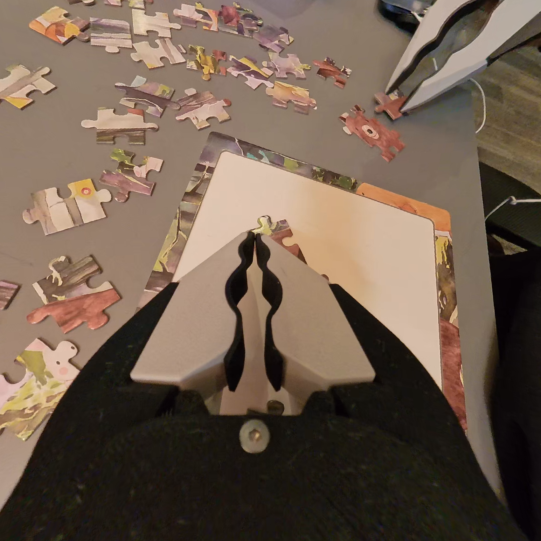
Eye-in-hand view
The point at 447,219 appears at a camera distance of 9.0 inches.
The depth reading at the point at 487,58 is 8.1 inches.
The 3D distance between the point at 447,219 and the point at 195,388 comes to 9.8 inches.
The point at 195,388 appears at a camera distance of 2.5 inches.
